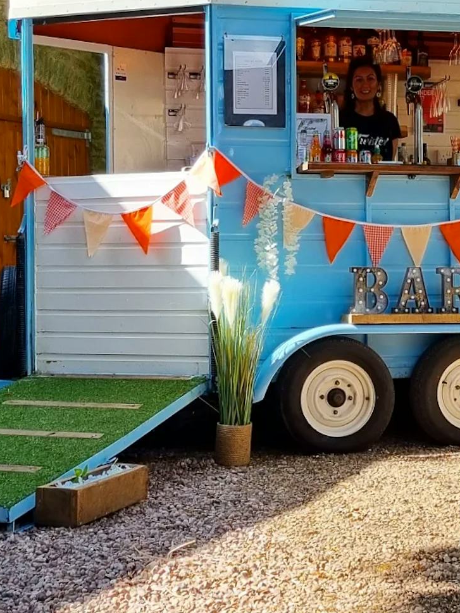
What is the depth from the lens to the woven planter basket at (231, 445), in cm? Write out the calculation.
Edge pixels: (233, 425), (233, 467)
Real size parallel to the image plane ~ 22.8 cm
Size in pixels = 467 - 425 = 42 px
Focal length ~ 1270 px
Depth = focal length * real size / size in pixels = 1270 * 22.8 / 42 = 689.4 cm
